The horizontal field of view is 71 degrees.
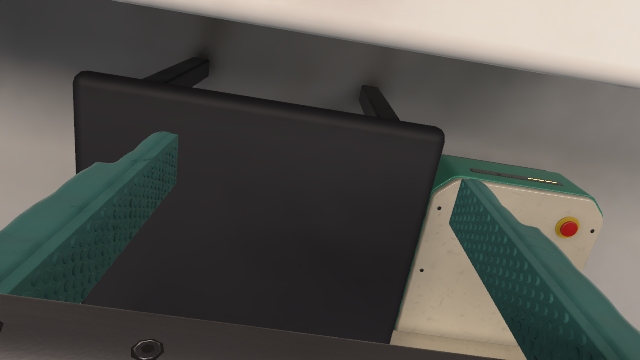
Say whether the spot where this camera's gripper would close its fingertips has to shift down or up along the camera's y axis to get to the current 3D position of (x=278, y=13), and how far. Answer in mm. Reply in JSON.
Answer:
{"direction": "up", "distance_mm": 100}

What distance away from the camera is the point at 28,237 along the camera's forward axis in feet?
0.356

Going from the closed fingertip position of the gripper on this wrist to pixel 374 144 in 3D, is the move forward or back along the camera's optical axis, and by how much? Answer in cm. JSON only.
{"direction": "forward", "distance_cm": 37.3}

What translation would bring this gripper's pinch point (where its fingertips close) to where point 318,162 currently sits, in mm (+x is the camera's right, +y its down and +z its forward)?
(-1, -23, 382)

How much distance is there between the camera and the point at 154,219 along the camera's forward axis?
0.621 m

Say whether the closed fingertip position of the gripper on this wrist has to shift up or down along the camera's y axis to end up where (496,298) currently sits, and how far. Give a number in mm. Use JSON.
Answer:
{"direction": "down", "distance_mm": 41}

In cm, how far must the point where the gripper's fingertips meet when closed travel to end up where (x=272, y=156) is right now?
38.5

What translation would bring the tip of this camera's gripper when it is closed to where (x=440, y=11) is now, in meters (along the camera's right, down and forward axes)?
(0.072, -0.101, 0.062)

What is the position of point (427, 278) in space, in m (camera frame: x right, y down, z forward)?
(0.225, 0.206, 0.950)

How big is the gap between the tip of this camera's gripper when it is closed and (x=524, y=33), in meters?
0.167

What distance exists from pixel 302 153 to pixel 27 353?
52.5 cm

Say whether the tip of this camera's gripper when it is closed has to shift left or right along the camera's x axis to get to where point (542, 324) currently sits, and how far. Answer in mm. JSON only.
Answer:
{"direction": "right", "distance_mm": 64}

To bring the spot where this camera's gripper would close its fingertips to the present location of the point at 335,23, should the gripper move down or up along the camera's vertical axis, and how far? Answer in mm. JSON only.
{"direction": "up", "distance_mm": 95}

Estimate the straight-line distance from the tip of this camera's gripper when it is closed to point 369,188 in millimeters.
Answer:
401

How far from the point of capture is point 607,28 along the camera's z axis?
0.274 meters

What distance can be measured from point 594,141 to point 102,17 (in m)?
1.146

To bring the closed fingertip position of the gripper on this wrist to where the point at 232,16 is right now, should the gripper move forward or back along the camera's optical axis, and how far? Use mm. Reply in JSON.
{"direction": "forward", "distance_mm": 69}

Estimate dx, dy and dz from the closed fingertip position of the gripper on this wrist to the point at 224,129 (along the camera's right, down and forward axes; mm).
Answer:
(-120, -64, 366)

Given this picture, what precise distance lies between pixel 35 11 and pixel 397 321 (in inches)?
40.42

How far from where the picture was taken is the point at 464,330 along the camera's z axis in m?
0.999
